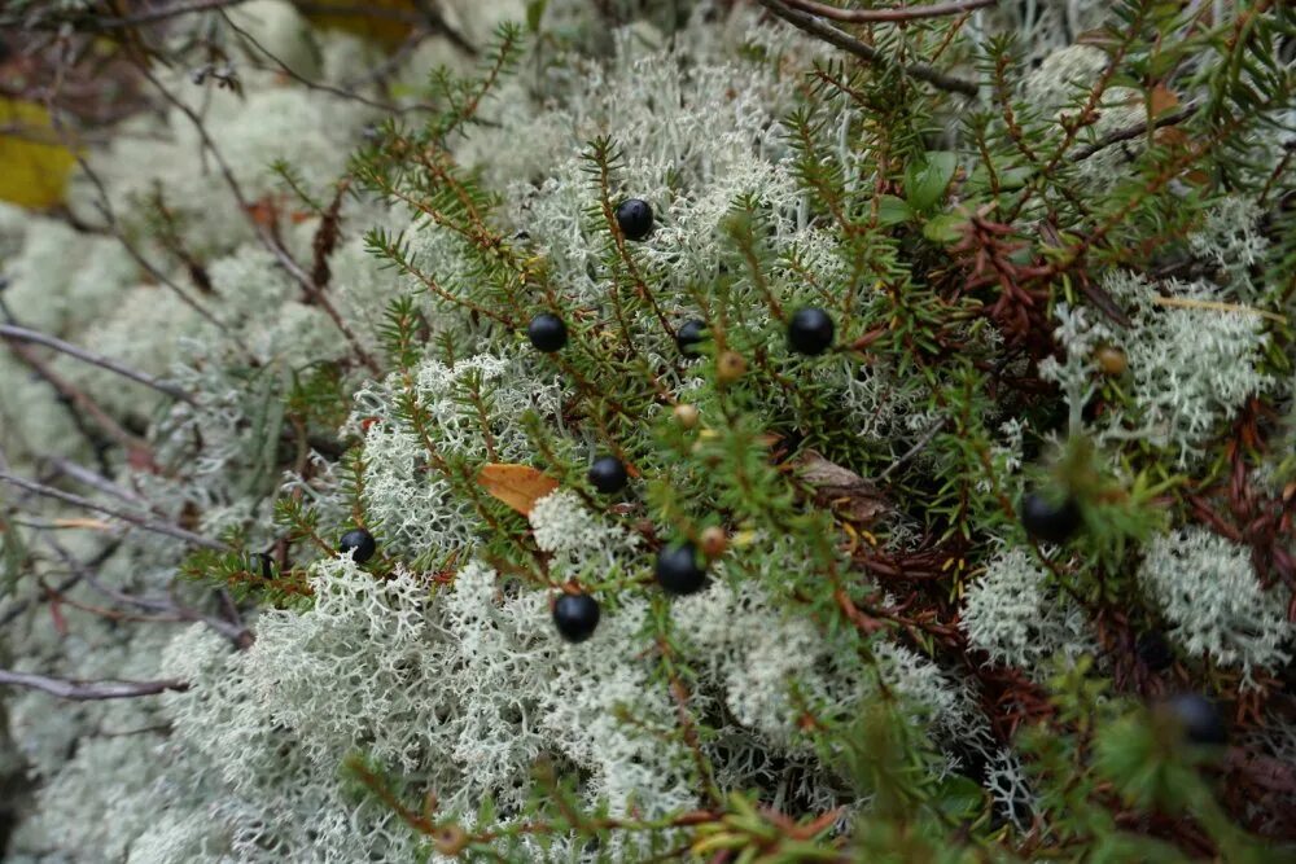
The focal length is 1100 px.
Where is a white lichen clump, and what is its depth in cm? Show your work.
Position in the image: (1023, 614)
Opposite edges: (977, 579), (1076, 657)
Size in the image = √((1076 − 977)² + (657 − 579)²) = 126 px
Physical size ≈ 1.9 cm
Distance = focal length × physical size / size in the image = 1100 × 1.9 / 126 = 16.6 cm
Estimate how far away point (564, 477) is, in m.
0.171
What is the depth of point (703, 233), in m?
0.195
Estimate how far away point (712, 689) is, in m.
0.175
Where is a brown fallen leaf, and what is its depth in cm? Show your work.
Position in the image: (840, 488)
Opposite edges: (797, 459), (880, 514)
Size in the image = √((880 − 797)² + (514 − 459)²) = 100 px
Physical size ≈ 1.6 cm
Distance = focal length × physical size / size in the image = 1100 × 1.6 / 100 = 17.6 cm
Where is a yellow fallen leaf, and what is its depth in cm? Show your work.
Position in the image: (516, 485)
Opposite edges: (477, 477), (551, 491)
Size in the image = √((551 − 477)² + (491 − 477)²) = 75 px
Physical size ≈ 1.2 cm
Distance = focal length × physical size / size in the image = 1100 × 1.2 / 75 = 17.6 cm
